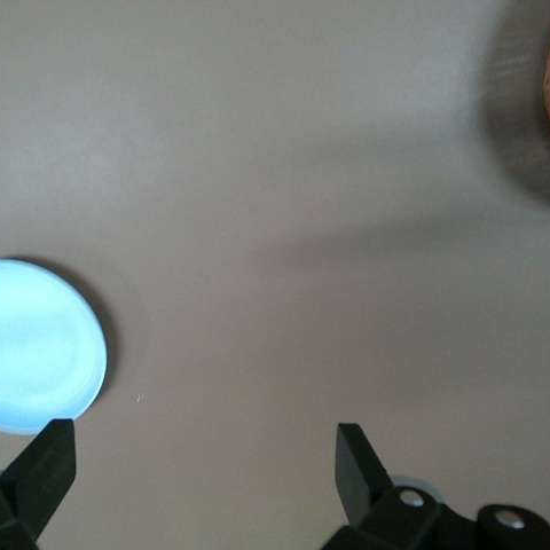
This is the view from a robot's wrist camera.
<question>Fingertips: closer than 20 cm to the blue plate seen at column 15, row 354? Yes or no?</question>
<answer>No</answer>
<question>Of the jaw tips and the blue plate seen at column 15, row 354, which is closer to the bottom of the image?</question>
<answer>The jaw tips</answer>
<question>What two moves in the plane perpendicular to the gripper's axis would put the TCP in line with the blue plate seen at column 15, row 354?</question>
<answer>Left 23.4 cm and down 5.0 cm</answer>
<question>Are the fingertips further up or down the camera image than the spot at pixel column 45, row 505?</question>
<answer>Up</answer>
